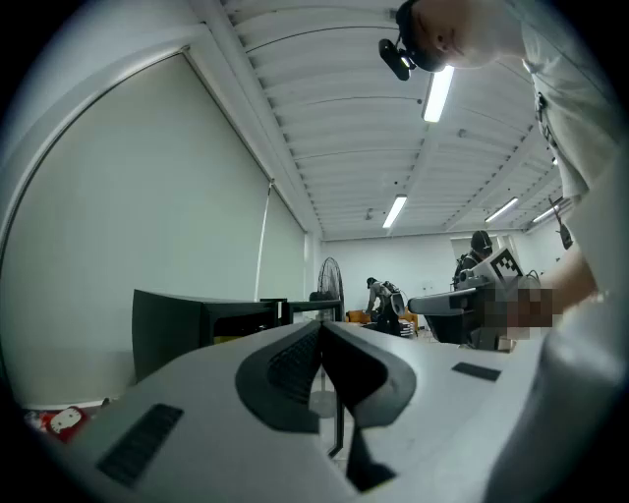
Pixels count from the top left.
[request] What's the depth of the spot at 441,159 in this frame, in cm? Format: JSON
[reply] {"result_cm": 180.1}
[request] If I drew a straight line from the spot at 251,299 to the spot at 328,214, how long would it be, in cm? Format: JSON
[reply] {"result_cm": 266.7}
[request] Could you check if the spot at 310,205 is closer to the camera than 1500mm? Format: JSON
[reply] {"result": false}
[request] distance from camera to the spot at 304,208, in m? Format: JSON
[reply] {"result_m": 2.798}
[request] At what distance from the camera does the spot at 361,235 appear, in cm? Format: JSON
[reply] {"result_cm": 420.6}
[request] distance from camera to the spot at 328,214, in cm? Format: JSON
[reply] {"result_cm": 348.5}
